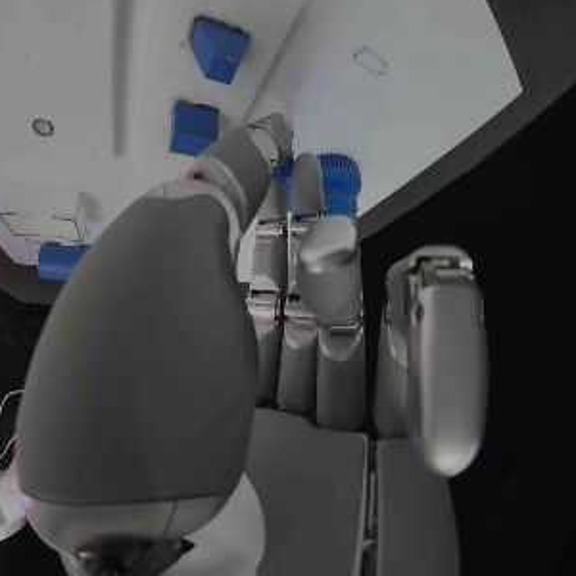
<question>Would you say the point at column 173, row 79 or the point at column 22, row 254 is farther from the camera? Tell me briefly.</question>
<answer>The point at column 22, row 254.</answer>
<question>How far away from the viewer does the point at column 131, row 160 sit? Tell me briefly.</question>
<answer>Maybe 0.130 m.</answer>
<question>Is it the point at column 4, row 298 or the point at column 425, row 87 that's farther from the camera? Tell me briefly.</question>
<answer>I think the point at column 4, row 298.</answer>
